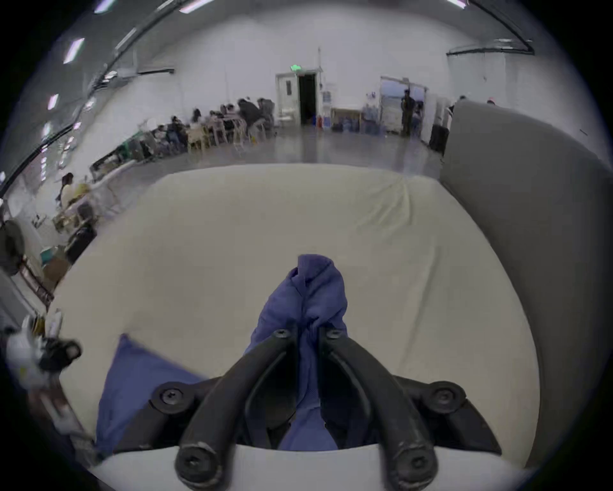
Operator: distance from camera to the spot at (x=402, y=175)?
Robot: 90.6 cm.
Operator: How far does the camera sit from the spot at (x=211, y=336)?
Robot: 31.0 cm.
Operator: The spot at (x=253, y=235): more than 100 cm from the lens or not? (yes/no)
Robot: No.
